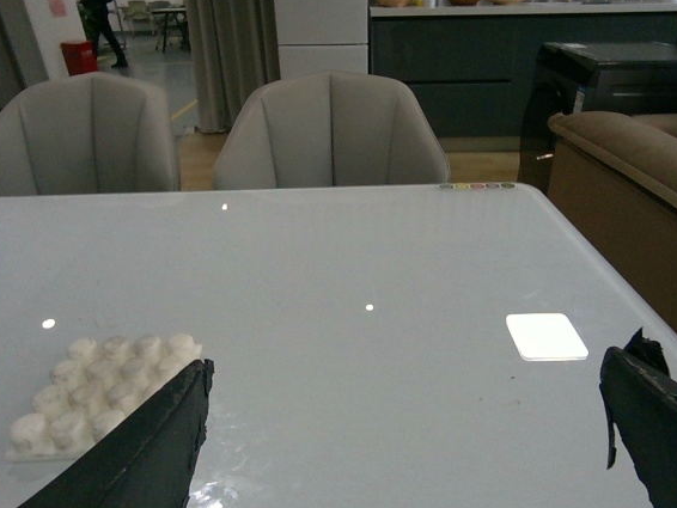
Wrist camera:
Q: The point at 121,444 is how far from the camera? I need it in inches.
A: About 2.9 in from the camera.
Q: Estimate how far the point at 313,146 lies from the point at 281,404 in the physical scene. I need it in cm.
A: I'd say 64.4 cm.
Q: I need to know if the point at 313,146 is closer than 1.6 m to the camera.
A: Yes.
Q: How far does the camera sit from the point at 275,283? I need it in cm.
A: About 61.3 cm from the camera.
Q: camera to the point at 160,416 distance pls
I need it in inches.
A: 3.2 in.
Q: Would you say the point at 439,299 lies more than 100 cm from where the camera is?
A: No.
